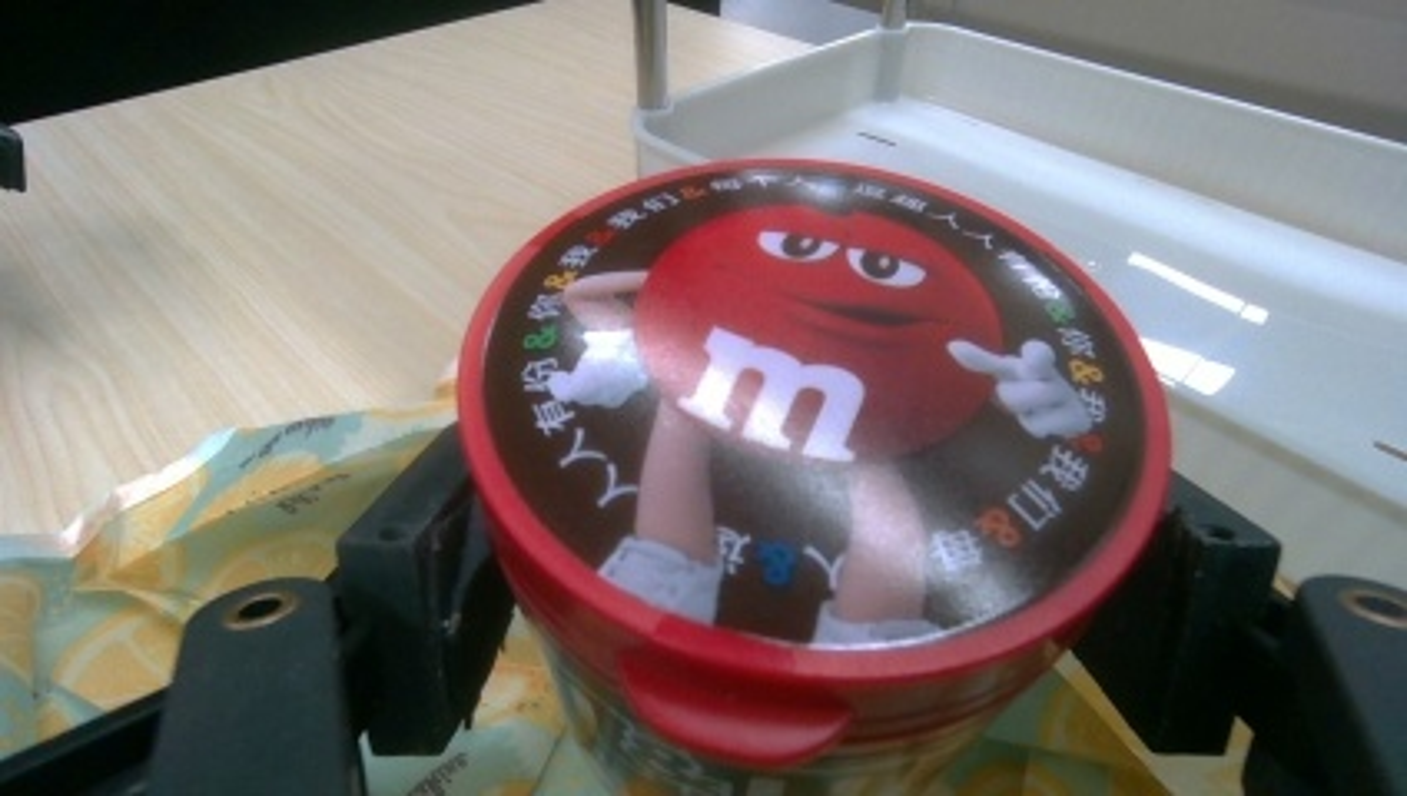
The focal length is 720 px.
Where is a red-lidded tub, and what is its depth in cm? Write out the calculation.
Location: (814, 412)
Edge pixels: (476, 475), (1166, 475)
Apparent size = 1166 − 476 = 690 px
Physical size ≈ 6.0 cm
Distance from the camera = focal length × physical size ÷ apparent size = 720 × 6.0 ÷ 690 = 6.3 cm
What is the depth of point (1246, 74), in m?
1.513
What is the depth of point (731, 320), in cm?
7.2
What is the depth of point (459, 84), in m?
0.503
